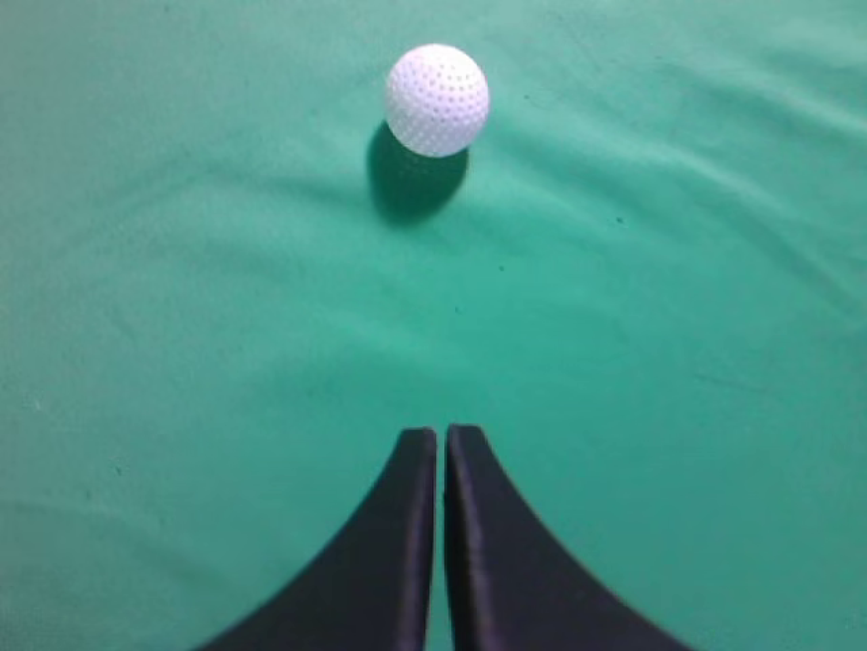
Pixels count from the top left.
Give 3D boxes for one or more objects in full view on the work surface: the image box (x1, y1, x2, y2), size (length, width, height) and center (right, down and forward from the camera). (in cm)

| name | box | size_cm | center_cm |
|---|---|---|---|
| white golf ball | [386, 43, 489, 157] | [3.6, 3.6, 3.8] | [0.1, -8.1, 25.2] |

